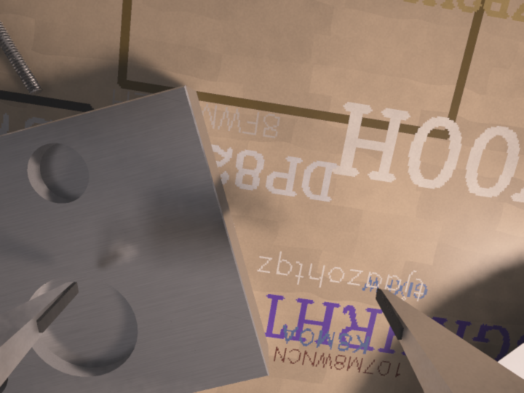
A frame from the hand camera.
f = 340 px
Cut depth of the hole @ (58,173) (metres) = 0.007m
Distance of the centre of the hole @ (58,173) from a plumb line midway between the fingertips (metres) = 0.072m
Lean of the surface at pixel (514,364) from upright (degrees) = 71°
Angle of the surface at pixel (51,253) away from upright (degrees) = 90°
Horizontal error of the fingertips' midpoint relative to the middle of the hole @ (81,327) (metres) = 0.062m
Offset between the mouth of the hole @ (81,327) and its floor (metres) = 0.005m
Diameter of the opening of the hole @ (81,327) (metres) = 0.044m
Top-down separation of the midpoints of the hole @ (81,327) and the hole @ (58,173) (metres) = 0.061m
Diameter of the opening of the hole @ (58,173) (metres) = 0.022m
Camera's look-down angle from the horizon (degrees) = 78°
